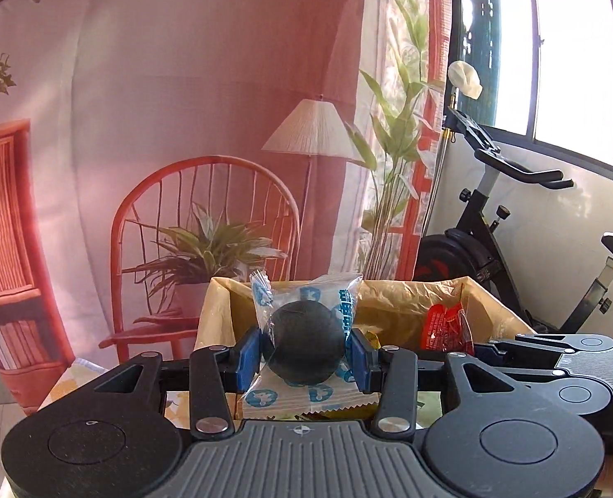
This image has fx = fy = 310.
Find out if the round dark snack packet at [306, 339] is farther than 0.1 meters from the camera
yes
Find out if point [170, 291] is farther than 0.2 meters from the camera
yes
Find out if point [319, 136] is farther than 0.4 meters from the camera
yes
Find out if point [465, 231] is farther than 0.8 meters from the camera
yes
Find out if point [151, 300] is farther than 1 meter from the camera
no
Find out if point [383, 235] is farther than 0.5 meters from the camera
yes
